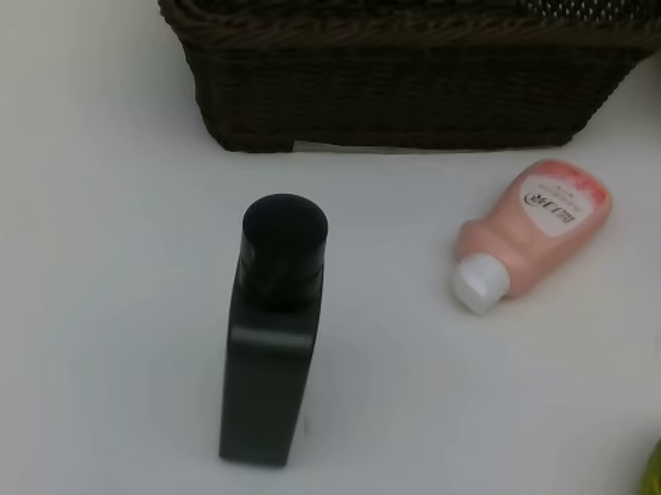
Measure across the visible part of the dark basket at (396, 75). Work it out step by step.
Actual size ≈ 25.0 cm
Opposite edges: (193, 76), (626, 76)
Size in the image = 626 − 193 = 433 px
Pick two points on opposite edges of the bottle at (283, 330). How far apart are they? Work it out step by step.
Actual size ≈ 3.3 cm
Opposite edges: (229, 324), (315, 335)
Size in the image = √((315 − 229)² + (335 − 324)²) = 87 px
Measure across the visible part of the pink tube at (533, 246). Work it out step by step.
Actual size ≈ 4.8 cm
Opposite edges: (496, 205), (555, 270)
Size in the image = √((555 − 496)² + (270 − 205)²) = 88 px
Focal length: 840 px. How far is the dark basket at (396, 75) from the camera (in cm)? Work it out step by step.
Distance from the camera = focal length × actual size ÷ size in the image = 840 × 25.0 ÷ 433 = 48.5 cm
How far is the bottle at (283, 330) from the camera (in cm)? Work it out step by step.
Distance from the camera = focal length × actual size ÷ size in the image = 840 × 3.3 ÷ 87 = 31.9 cm
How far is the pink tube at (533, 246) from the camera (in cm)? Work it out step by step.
Distance from the camera = focal length × actual size ÷ size in the image = 840 × 4.8 ÷ 88 = 45.8 cm
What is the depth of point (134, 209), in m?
0.50
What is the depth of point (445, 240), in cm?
49.8
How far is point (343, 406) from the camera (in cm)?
42.6
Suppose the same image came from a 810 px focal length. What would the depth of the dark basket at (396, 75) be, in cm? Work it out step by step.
Distance from the camera = focal length × actual size ÷ size in the image = 810 × 25.0 ÷ 433 = 46.8 cm
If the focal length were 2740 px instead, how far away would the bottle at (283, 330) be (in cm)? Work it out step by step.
Distance from the camera = focal length × actual size ÷ size in the image = 2740 × 3.3 ÷ 87 = 103.9 cm
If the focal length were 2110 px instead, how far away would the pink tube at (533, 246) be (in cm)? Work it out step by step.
Distance from the camera = focal length × actual size ÷ size in the image = 2110 × 4.8 ÷ 88 = 115.1 cm
